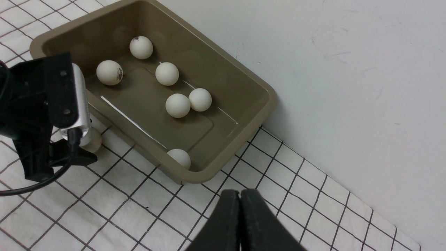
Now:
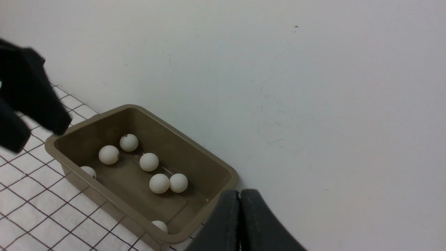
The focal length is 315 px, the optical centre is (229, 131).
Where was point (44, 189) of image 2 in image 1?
hidden
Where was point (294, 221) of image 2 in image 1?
[342, 155]
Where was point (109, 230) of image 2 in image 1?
[121, 156]
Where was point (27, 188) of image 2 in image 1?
hidden
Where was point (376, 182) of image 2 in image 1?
out of view
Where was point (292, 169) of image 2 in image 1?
[352, 93]
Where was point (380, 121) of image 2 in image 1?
out of view
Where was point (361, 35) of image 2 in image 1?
out of view
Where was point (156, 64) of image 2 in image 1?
out of view
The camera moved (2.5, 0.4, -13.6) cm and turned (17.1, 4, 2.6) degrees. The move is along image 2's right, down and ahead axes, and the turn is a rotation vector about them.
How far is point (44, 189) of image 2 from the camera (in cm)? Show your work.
In image 1: hidden, so can't triangulate
Estimated depth ≈ 57.5 cm
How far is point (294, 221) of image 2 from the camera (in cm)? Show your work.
In image 1: (342, 155)
Lens distortion: small
Without the rotation = (342, 155) rotated by (-17.1, -4, -2.6) degrees = (328, 248)
Shift in x = 328 - 294 = 34 px
Pixels from centre = 328 - 229 = 99 px
Depth = (focal length * move right - pixels from centre * move ahead) / shift = (315 * 2.5 - 99 * (-13.6)) / 34 = (787.5 - (-1346.4)) / 34 = 2133.9 / 34 = 62.8 cm
